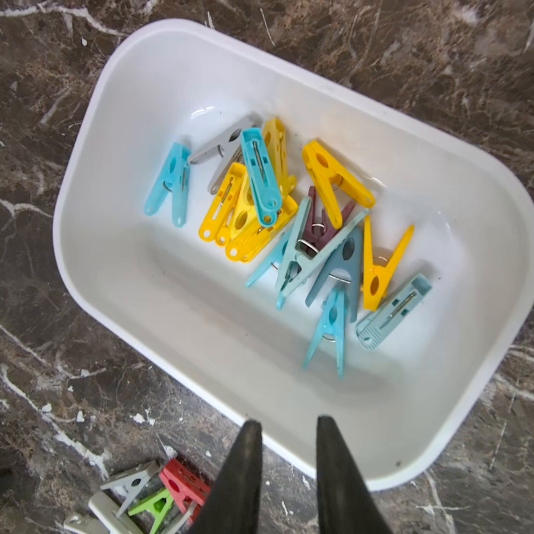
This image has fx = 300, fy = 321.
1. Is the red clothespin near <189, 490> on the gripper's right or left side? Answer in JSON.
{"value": "left"}
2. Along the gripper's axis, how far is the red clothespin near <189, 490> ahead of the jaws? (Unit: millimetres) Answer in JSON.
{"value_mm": 71}
